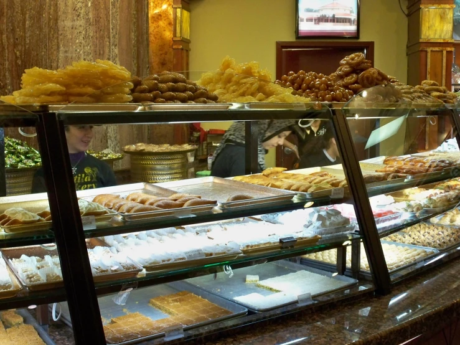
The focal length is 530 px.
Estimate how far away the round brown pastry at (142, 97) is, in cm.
216.2
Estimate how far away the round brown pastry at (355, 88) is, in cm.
332.8
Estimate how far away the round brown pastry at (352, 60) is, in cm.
344.9
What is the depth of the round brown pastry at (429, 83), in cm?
402.0
